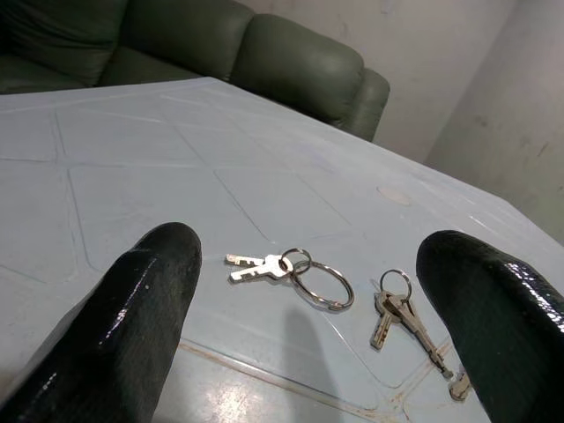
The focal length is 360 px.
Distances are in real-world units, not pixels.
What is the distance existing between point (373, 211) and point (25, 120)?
0.330 metres

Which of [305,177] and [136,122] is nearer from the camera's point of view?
[136,122]

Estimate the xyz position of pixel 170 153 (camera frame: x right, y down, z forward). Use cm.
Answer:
(-10.6, -5.2, 32.5)

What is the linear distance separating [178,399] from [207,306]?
50 millimetres

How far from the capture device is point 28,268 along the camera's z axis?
0.491 ft

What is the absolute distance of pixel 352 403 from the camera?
0.154 meters

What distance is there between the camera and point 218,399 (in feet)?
0.432

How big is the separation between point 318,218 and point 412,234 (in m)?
0.121

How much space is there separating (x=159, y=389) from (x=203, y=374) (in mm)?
67

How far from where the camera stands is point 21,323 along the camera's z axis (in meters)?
0.127

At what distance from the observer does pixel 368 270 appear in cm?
26.5

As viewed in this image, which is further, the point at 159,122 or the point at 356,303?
the point at 159,122

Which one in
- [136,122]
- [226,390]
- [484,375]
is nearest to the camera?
[484,375]

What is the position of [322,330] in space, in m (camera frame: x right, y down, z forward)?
(0.019, 0.063, 0.189)

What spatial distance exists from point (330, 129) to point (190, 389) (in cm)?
71.4

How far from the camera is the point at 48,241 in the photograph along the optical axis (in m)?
0.169

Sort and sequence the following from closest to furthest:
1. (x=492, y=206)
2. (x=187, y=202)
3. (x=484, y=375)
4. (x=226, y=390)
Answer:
(x=484, y=375), (x=226, y=390), (x=187, y=202), (x=492, y=206)

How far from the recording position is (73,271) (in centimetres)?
15.8

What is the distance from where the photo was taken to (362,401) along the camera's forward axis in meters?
0.157

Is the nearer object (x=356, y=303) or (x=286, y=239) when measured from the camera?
(x=356, y=303)

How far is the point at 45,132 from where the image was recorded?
0.267m

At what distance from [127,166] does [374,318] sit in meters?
0.205

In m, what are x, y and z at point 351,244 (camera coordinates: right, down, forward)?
(0.053, 0.027, 0.297)
